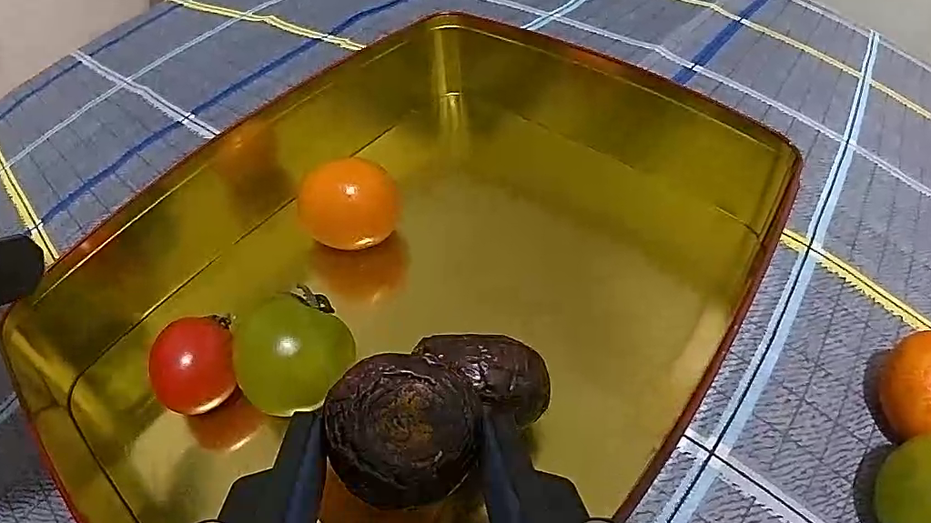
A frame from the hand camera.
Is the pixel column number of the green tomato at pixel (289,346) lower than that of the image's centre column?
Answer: yes
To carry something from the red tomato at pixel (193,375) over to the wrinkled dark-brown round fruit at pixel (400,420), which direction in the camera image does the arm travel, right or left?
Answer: right
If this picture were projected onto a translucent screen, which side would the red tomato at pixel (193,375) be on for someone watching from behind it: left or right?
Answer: right
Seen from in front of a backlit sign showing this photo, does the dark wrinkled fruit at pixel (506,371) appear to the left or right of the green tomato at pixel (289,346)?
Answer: right
